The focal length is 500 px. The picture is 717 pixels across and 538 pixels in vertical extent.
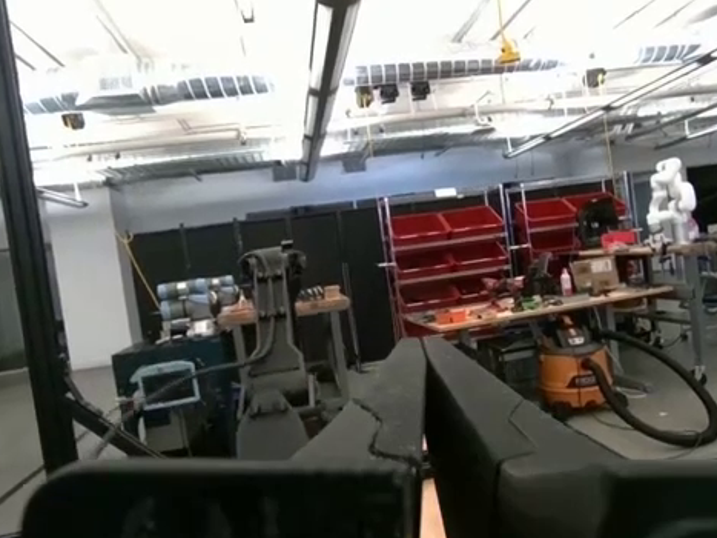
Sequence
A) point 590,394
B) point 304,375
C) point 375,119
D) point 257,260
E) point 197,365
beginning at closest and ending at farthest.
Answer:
point 304,375
point 257,260
point 197,365
point 590,394
point 375,119

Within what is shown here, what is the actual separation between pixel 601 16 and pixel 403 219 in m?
2.385

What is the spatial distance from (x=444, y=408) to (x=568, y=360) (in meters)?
3.434

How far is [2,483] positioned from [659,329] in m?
4.972

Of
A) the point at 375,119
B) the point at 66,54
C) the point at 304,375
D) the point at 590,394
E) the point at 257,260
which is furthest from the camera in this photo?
the point at 375,119

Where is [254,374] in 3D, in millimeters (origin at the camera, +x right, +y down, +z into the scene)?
(-112, 113, 536)

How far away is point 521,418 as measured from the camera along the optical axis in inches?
2.65

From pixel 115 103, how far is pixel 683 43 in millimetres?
4873

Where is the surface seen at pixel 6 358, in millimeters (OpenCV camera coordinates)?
(-3363, 860, 4767)

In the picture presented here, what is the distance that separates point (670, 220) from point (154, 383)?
137.19 inches

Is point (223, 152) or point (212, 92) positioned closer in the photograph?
point (212, 92)

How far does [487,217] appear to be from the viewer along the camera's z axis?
485.9 centimetres

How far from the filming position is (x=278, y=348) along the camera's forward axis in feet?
1.838

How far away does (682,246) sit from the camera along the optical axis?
333.6 cm

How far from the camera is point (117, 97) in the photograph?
149.62 inches

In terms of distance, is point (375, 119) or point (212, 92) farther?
point (375, 119)

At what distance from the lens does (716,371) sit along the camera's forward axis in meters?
3.527

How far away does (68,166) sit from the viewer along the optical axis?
15.902ft

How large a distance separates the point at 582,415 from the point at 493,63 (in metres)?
2.888

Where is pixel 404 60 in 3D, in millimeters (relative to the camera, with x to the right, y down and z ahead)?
(369, -1662, 3965)

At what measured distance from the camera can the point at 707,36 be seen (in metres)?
4.344

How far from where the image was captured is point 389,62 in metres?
3.947

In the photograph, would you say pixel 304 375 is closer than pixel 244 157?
Yes
